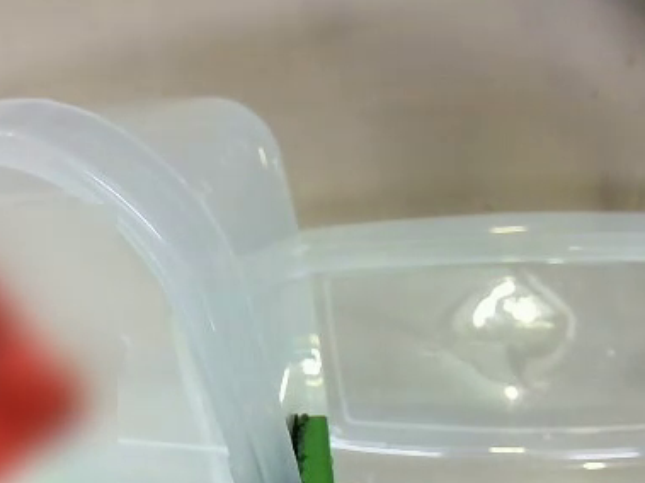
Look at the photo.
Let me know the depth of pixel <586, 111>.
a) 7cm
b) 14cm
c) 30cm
c
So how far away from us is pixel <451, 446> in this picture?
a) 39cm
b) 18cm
a
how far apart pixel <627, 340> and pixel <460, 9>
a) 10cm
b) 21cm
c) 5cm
b
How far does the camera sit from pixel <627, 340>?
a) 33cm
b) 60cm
a
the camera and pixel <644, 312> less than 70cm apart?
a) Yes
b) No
a
